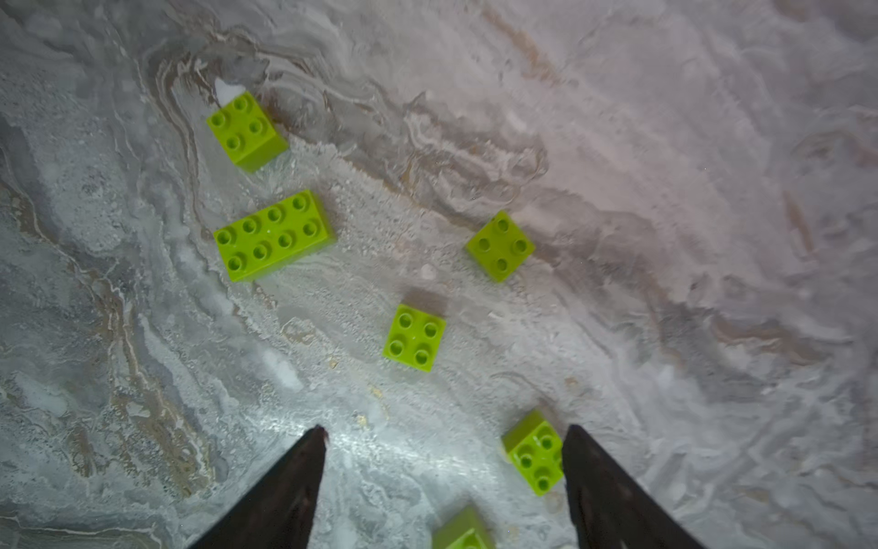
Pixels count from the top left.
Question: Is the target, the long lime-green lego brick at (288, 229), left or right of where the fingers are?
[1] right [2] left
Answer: 2

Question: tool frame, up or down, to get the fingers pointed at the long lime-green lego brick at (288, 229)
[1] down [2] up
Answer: 2

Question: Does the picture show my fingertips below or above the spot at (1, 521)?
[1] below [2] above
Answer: 2

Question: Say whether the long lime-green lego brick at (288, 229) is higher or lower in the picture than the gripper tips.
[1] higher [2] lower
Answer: 1

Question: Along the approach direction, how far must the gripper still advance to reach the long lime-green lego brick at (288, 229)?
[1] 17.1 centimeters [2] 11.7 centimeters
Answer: 2

